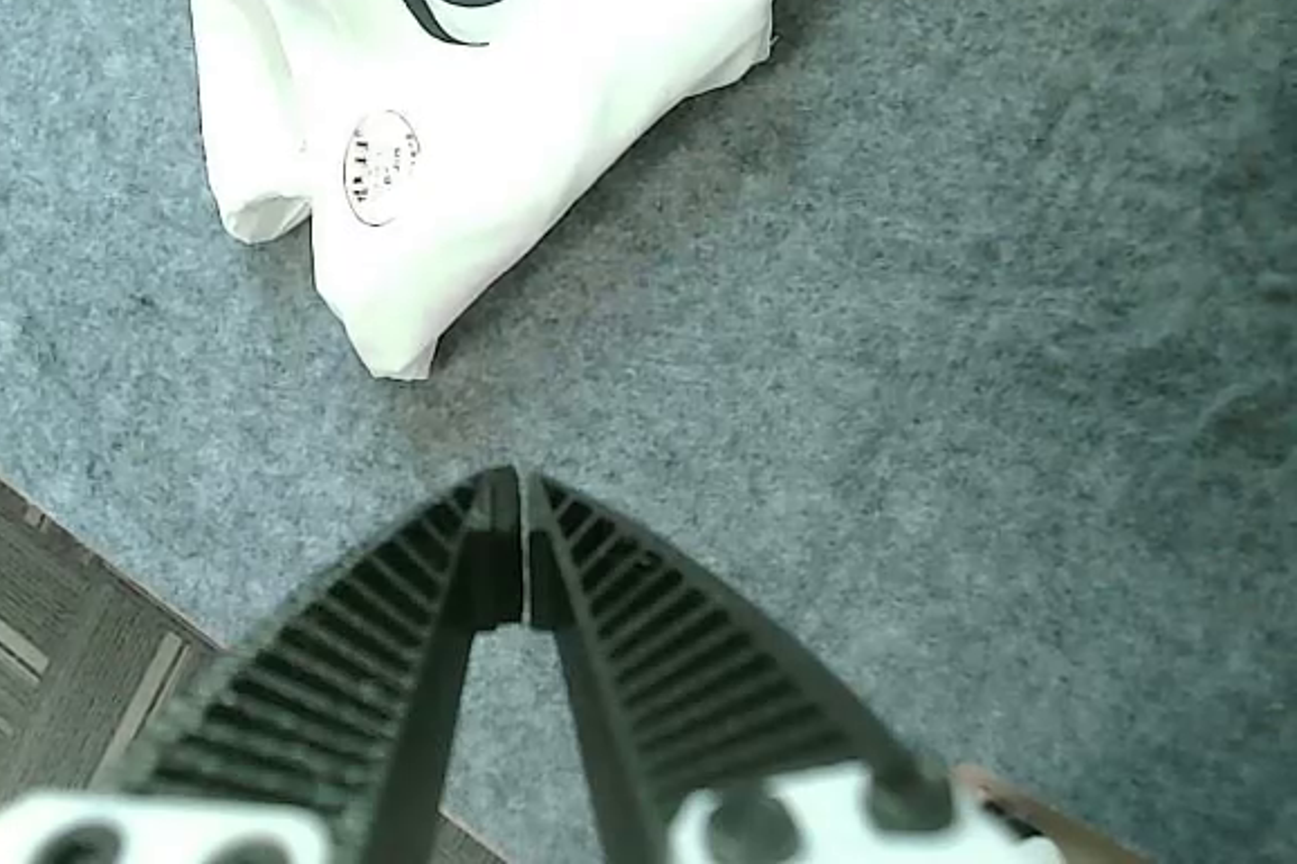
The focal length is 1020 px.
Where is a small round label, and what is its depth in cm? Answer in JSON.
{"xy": [382, 155], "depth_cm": 22.5}
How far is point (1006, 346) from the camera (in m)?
0.22
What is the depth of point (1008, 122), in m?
0.22
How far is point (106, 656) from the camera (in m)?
0.74
